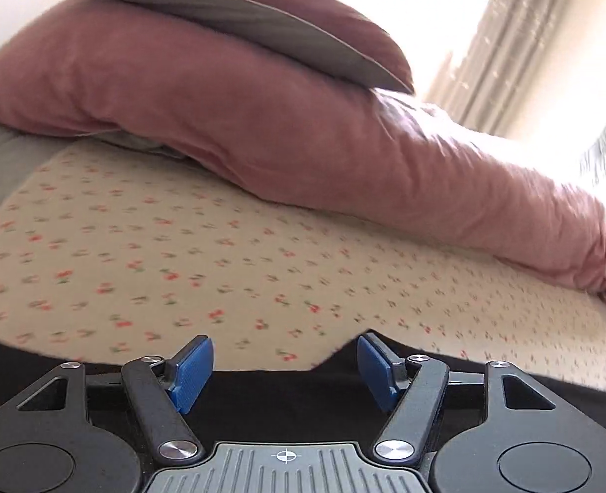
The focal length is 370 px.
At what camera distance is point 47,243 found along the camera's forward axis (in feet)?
1.013

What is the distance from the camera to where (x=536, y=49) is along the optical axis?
1.878 meters

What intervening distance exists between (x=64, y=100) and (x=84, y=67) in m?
0.053

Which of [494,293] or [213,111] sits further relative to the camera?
[494,293]

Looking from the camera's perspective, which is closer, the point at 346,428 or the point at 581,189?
the point at 346,428

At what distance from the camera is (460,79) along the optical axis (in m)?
2.029

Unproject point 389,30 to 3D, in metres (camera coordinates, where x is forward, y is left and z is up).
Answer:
(2.005, -0.554, 1.356)

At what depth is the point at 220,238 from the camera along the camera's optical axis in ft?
1.373

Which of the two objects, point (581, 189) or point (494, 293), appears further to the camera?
point (581, 189)

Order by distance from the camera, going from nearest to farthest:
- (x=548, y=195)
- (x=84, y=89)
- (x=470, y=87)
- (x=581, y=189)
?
(x=84, y=89), (x=548, y=195), (x=581, y=189), (x=470, y=87)

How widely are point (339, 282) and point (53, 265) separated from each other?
1.040 ft

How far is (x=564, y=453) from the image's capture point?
4.9cm

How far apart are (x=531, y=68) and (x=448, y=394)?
2.736 meters

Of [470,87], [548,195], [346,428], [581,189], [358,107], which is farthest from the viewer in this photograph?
[470,87]

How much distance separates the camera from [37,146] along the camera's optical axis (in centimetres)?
41.1

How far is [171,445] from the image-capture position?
60 mm

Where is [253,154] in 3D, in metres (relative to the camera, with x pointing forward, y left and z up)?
(0.471, 0.064, 0.120)

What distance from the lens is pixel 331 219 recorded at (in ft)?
1.799

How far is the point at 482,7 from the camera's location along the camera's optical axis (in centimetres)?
173.9

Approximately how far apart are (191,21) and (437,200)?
47.7 centimetres

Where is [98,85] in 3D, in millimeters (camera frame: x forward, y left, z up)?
(399, 265, 212)

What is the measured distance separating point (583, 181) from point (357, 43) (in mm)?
1561

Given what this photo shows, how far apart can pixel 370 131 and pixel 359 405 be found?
363 mm
